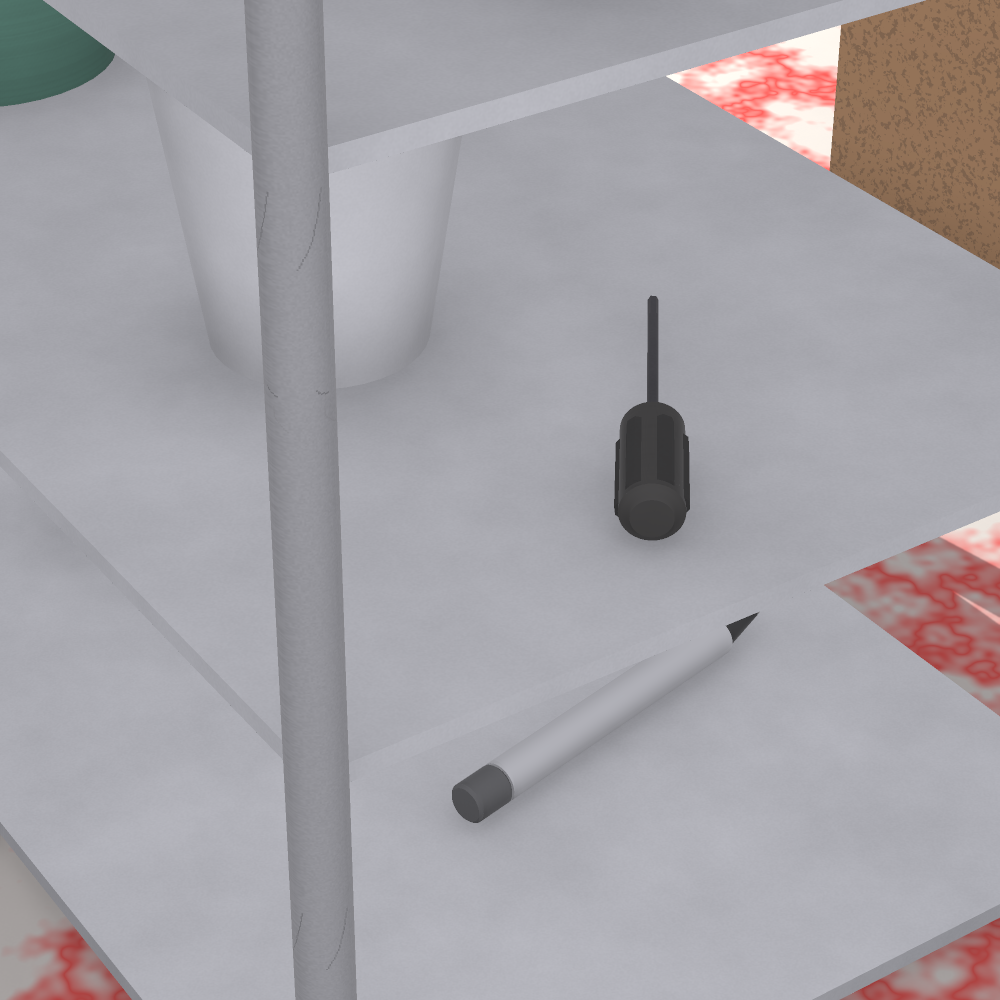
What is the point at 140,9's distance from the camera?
1.906 ft

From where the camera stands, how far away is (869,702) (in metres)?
0.880

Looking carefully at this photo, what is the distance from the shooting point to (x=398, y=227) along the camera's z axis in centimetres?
72.0

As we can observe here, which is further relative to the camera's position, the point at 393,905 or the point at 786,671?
the point at 786,671

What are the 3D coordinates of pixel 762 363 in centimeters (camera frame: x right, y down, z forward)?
(7.4, -3.9, 75.9)

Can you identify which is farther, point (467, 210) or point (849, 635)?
point (849, 635)

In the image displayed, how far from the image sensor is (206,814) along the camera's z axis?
83.2 centimetres

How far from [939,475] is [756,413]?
0.182ft

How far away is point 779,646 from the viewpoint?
2.971 feet

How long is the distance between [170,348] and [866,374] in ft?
0.646

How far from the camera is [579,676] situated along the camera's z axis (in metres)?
0.642

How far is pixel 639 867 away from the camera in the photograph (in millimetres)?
812

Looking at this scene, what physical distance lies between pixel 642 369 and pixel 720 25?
193mm

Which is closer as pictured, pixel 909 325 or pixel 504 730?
pixel 909 325

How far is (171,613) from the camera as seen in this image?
0.658 metres

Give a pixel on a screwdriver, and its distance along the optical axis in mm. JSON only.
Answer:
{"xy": [652, 457], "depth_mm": 684}

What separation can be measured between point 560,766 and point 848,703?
0.102 meters

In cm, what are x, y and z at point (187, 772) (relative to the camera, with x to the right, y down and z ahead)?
(-9.9, 8.6, 84.9)
